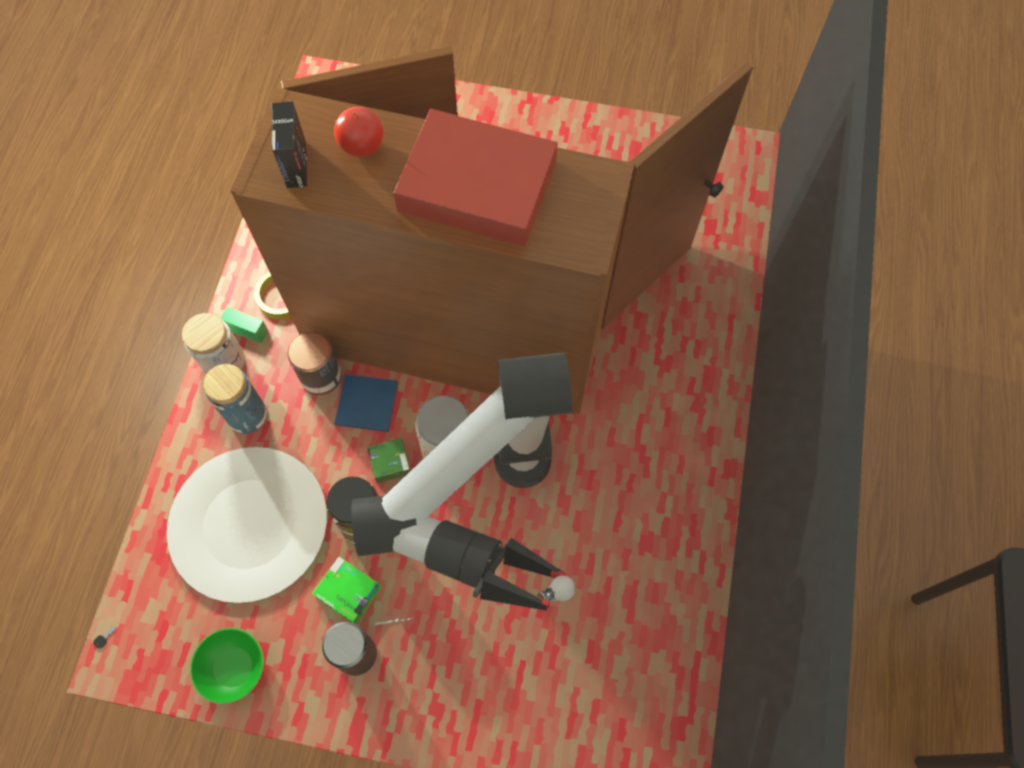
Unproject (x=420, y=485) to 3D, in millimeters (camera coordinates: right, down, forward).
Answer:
(-114, 127, 1153)

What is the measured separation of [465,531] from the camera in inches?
45.81

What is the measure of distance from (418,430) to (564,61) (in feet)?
6.23

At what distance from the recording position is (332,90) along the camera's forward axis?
4.298 ft

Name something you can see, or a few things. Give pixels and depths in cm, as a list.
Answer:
- box [389, 460]: 155.3 cm
- jar [235, 399]: 147.3 cm

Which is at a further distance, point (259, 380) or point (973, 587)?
point (973, 587)

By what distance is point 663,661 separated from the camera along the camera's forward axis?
1455mm

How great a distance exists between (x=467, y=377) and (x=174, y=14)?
2150mm

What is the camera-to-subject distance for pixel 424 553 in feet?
3.81

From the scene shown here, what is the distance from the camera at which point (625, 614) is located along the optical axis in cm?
148.3

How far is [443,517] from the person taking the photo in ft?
5.07

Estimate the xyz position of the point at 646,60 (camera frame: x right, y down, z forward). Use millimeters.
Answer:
(433, -1040, 2964)

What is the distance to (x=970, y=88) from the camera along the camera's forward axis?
2923 millimetres

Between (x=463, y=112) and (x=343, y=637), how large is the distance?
3.514ft

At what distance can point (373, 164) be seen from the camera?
1232mm

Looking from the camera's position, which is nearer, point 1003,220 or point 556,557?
point 556,557

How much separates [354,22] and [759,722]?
259.9cm

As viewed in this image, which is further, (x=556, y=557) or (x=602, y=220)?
(x=556, y=557)
